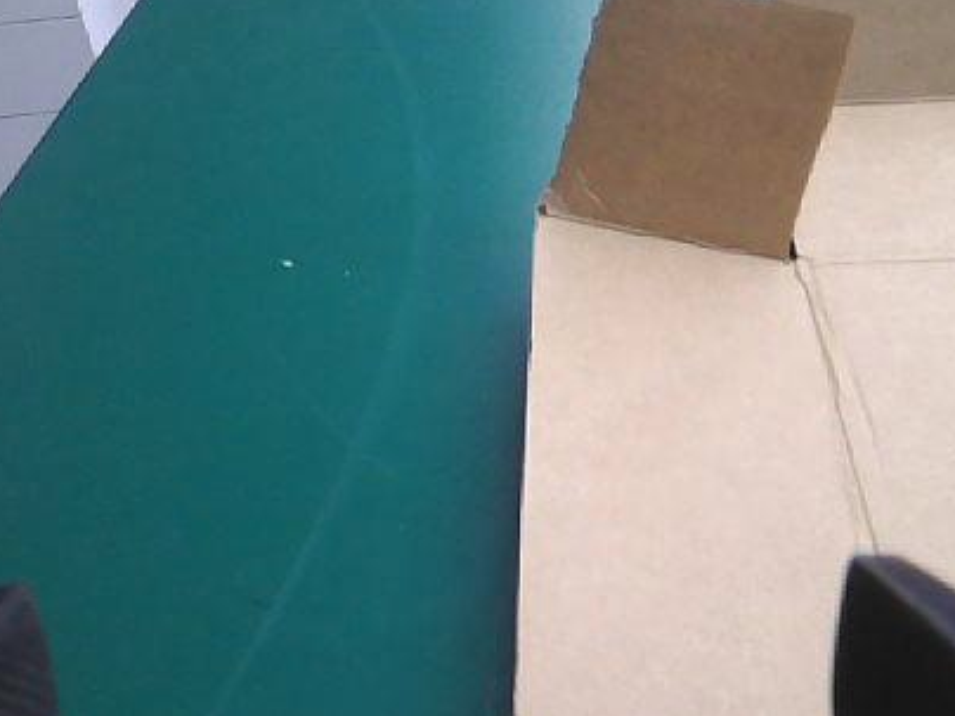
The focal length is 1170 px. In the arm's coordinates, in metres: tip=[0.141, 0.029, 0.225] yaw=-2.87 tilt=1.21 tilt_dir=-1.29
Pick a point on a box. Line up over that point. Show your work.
Box: at (745, 620)
Where the gripper would land: below the picture
Error right in the picture ≈ 0.080 m
Error up in the picture ≈ 0.122 m
Picture right, in the arm's axes = (cos(yaw), sin(yaw)) = (cos(-2.87), sin(-2.87)) = (-0.963, -0.268)
Picture up, in the arm's axes = (-sin(yaw), cos(yaw)) = (0.268, -0.963)
Move = error right × picture right + error up × picture up = 0.080 × (-0.963, -0.268) + 0.122 × (0.268, -0.963) = (-0.044, -0.139) m
Target = tip + move = (0.141, 0.029) + (-0.044, -0.139) = (0.097, -0.110) m
Length of the move = √((-0.044)² + (-0.139)²) = 0.146 m
Already lined up (within 0.02 m)? 0.146 ≥ 0.02, so no
